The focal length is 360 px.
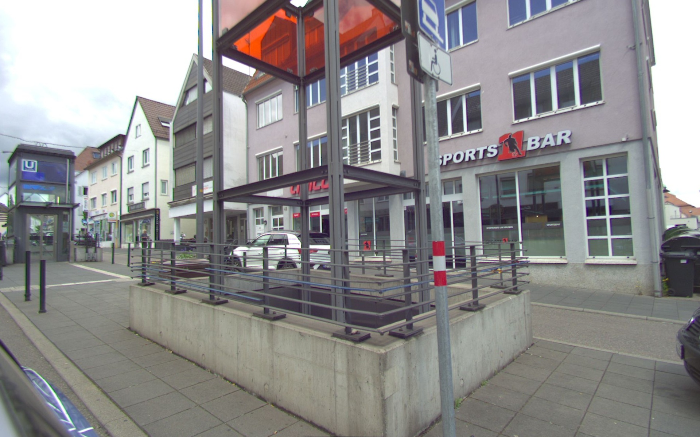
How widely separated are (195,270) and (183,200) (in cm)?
2160

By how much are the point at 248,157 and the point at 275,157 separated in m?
1.87

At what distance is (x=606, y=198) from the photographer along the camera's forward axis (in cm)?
972

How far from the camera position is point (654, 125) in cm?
920

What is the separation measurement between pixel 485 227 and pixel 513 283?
214 cm

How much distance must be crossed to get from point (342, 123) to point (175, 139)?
28468 mm

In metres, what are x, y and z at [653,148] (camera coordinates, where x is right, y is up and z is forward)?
(7.77, 1.68, 9.13)

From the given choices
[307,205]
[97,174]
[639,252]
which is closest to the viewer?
[307,205]

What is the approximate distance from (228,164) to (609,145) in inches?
783

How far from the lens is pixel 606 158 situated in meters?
9.87

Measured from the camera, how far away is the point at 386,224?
1724 cm

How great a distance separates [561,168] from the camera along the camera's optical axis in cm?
1054

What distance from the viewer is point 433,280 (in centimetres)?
1130

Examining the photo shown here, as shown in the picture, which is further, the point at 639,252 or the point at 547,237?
the point at 547,237

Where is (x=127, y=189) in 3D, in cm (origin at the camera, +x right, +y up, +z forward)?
(-2052, 258, 3432)

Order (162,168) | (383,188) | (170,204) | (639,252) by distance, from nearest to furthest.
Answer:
1. (383,188)
2. (639,252)
3. (170,204)
4. (162,168)

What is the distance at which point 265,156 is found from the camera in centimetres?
2027

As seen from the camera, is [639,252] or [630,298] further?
[639,252]

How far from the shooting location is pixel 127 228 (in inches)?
1358

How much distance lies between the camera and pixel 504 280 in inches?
436

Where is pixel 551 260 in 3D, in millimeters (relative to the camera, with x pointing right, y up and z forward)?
(5958, -1209, 10461)

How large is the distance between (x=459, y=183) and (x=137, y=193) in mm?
29251

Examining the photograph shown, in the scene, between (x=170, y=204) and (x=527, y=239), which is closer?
(x=527, y=239)
